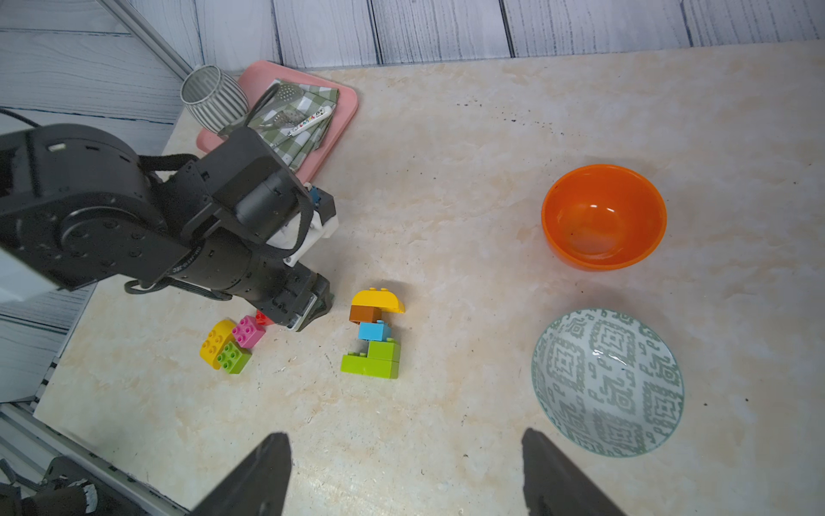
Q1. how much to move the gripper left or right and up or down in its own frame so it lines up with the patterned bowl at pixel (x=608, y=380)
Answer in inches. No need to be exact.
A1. You'd move 8 inches right and 5 inches down.

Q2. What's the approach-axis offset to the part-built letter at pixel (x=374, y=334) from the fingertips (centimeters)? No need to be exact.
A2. That'd be 22 centimeters.

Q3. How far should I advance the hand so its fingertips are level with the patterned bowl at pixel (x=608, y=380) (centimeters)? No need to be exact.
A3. Still 15 centimeters.

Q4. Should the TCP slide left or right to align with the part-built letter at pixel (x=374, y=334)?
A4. My answer: left.

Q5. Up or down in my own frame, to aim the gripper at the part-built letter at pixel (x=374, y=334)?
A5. You'd move down.

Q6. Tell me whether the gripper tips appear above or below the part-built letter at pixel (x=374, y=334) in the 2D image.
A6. In the 2D image, the gripper tips are below the part-built letter at pixel (x=374, y=334).

